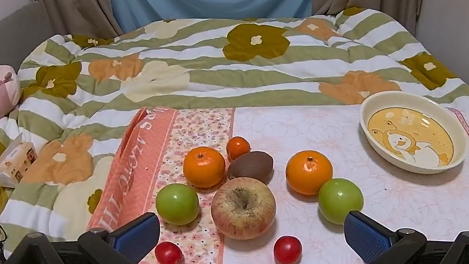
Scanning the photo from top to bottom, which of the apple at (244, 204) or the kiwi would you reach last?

the apple

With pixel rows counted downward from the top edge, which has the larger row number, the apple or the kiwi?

the apple

